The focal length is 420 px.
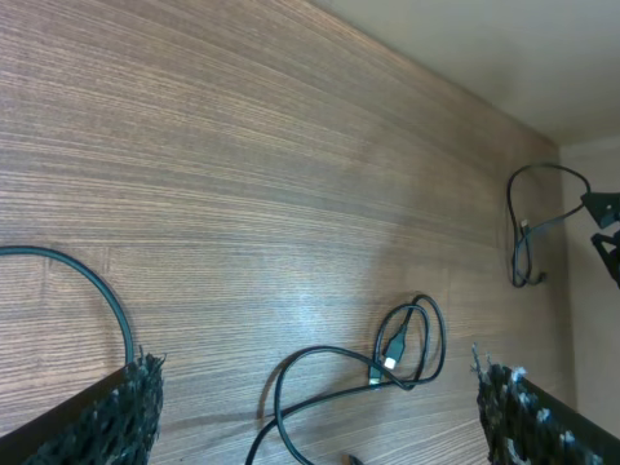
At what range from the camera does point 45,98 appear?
295 millimetres

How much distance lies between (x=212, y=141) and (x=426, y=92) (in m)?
0.358

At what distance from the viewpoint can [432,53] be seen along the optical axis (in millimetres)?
568

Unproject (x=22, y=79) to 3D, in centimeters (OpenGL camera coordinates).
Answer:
(-19.3, 10.3, -28.7)

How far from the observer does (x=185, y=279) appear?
34.5 centimetres

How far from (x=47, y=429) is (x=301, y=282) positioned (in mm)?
359

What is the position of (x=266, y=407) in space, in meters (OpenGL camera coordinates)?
(-0.039, -0.159, -0.380)

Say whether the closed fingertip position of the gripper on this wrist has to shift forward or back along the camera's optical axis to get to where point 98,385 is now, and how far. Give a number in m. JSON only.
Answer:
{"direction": "back", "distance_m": 0.018}

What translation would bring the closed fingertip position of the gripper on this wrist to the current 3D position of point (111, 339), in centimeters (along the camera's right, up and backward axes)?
(-14.6, -4.3, -21.1)

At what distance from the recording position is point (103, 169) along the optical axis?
314 mm

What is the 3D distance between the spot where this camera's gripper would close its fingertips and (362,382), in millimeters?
392

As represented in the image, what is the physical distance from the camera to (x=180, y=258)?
34.4cm

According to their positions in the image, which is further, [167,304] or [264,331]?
[264,331]

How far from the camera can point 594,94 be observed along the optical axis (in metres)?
0.678

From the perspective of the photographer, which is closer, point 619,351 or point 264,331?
point 264,331

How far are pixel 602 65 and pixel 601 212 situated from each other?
221mm

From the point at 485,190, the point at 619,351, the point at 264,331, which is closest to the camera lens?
the point at 264,331

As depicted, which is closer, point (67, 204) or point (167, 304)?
point (67, 204)

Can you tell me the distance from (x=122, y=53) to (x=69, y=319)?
0.667ft

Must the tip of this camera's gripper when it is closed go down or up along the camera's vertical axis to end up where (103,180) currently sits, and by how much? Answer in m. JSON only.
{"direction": "up", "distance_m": 0.072}

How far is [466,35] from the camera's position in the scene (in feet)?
1.733

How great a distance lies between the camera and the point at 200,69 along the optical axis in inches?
14.62

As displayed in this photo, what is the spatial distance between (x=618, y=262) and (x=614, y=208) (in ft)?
0.265

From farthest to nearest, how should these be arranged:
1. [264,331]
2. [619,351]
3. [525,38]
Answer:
[619,351], [525,38], [264,331]

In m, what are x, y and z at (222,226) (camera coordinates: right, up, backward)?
(-0.076, 0.005, -0.370)

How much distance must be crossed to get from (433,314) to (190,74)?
1.347 feet

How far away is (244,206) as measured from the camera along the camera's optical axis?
0.386m
